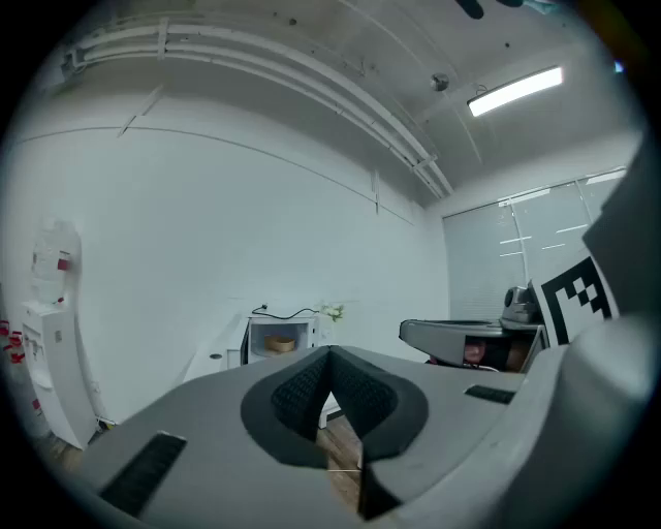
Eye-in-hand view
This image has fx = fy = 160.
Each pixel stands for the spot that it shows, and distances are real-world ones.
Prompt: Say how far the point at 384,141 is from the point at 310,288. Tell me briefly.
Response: Looks like 1.90 m.

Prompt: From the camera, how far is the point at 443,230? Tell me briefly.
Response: I'd say 2.48 m.

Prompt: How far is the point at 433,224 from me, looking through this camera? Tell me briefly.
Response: The camera is 2.62 m from the point at 433,224.

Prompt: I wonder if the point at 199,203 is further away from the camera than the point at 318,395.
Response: Yes

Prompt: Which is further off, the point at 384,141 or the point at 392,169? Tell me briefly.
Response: The point at 392,169 is the farther one.

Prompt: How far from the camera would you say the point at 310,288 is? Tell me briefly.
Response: It's roughly 1.21 m from the lens.

